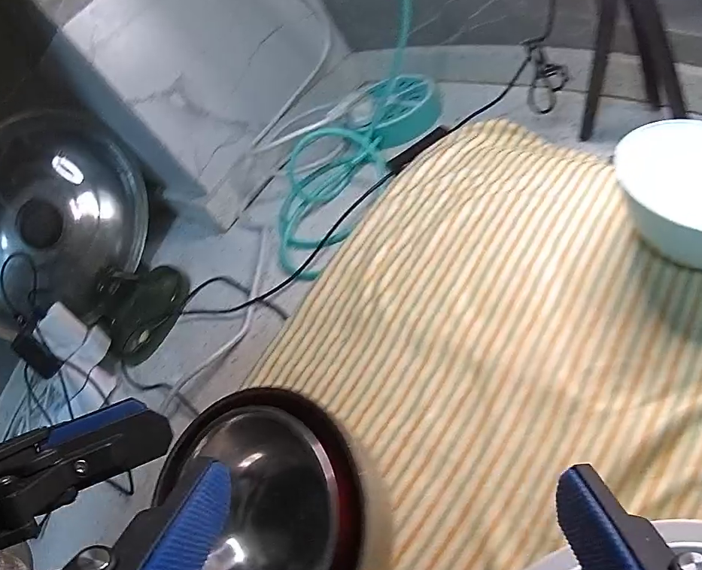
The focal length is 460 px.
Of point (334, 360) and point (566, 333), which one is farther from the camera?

point (334, 360)

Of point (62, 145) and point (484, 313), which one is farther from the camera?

point (62, 145)

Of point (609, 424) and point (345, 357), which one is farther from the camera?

point (345, 357)

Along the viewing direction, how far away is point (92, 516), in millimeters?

367

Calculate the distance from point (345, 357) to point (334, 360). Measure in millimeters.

8

